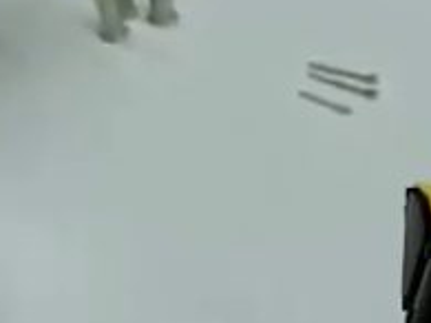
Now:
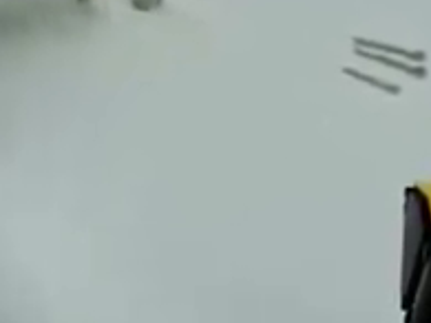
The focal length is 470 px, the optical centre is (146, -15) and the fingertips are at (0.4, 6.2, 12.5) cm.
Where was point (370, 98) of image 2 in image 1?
[325, 120]
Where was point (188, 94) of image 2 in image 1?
[153, 118]
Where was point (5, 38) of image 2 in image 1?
out of view
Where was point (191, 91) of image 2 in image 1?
[155, 116]
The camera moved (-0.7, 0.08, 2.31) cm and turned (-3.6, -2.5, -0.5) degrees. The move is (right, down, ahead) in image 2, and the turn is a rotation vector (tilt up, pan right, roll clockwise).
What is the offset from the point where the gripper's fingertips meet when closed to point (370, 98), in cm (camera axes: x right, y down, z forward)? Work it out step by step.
In image 1: (325, 120)
Lens distortion: too large to triangulate
Depth ≈ 25.3 cm
Right of the camera ≈ 13.4 cm
Down from the camera ≈ 6.7 cm
From the fingertips = (right, down, depth) - fingertips = (13.4, 6.7, 25.3) - (0.4, 6.2, 12.5) = (13.0, 0.5, 12.8) cm
Between the fingers? no
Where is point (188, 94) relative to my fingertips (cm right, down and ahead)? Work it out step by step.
In image 1: (153, 118)
Lens distortion: too large to triangulate
Depth ≈ 28.1 cm
Right of the camera = (x - centre x) * depth / focal length = (188 - 146) * 28.1 / 470 = 2.5 cm
Down from the camera = (y - centre y) * depth / focal length = (94 - (-15)) * 28.1 / 470 = 6.5 cm
From the fingertips = (right, down, depth) - fingertips = (2.5, 6.5, 28.1) - (0.4, 6.2, 12.5) = (2.1, 0.3, 15.6) cm
Between the fingers? no
